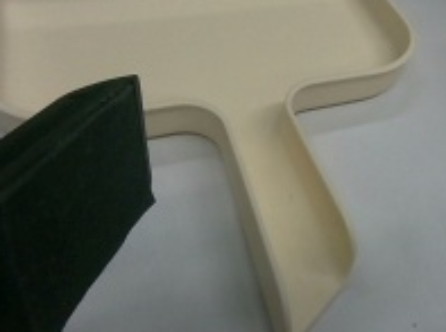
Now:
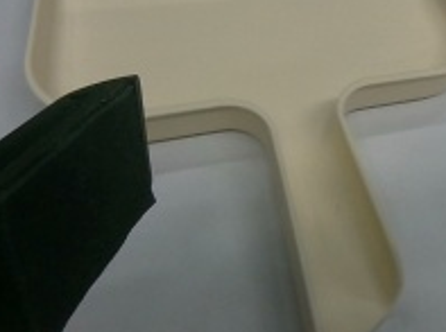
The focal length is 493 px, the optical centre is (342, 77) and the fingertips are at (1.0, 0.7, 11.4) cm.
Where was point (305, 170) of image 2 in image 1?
[260, 163]
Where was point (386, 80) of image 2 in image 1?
[328, 79]
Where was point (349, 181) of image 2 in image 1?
[302, 169]
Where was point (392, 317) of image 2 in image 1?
[347, 289]
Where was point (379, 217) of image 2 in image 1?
[333, 198]
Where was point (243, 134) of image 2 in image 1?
[196, 136]
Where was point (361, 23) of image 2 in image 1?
[302, 35]
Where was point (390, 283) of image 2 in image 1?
[344, 255]
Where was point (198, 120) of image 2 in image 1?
[153, 121]
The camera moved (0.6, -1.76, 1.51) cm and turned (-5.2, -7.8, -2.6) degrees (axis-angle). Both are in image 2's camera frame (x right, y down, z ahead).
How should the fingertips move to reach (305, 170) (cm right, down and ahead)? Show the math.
Match in image 1: (260, 163)
Lens distortion: small
Corrected for the turn = (260, 163) rotated by (5.2, 7.8, 2.6) degrees = (326, 114)
Disparity in y = 114 - 170 = -56 px
Pixels from centre = 114 - 77 = 37 px
Depth = (focal length × move down - pixels from centre × move ahead) / disparity = (493 × (-1.76) - 37 × 1.51) / (-56) = (-867.68 - 55.87) / (-56) = -923.55 / (-56) = 16.5 cm
Right of the camera = (x - centre x) × depth / focal length = (305 - 342) × 16.5 / 493 = -1.2 cm
Down from the camera = (y - centre y) × depth / focal length = (170 - 77) × 16.5 / 493 = 3.1 cm
Offset = (right, down, depth) - fingertips = (-1.2, 3.1, 16.5) - (1.0, 0.7, 11.4) = (-2.2, 2.4, 5.1) cm
Between the fingers? no
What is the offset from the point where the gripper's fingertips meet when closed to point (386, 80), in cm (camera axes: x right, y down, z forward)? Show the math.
Match in image 1: (328, 79)
Lens distortion: small
Corrected for the turn = (328, 79) rotated by (5.2, 7.8, 2.6) degrees = (396, 35)
Disparity in y = 35 - 80 = -45 px
Pixels from centre = 35 - 77 = -42 px
Depth = (focal length × move down - pixels from centre × move ahead) / disparity = (493 × (-1.76) - (-42) × 1.51) / (-45) = (-867.68 - (-63.42)) / (-45) = -804.26 / (-45) = 17.9 cm
Right of the camera = (x - centre x) × depth / focal length = (386 - 342) × 17.9 / 493 = 1.6 cm
Down from the camera = (y - centre y) × depth / focal length = (80 - 77) × 17.9 / 493 = 0.1 cm
Offset = (right, down, depth) - fingertips = (1.6, 0.1, 17.9) - (1.0, 0.7, 11.4) = (0.6, -0.6, 6.5) cm
Between the fingers? no
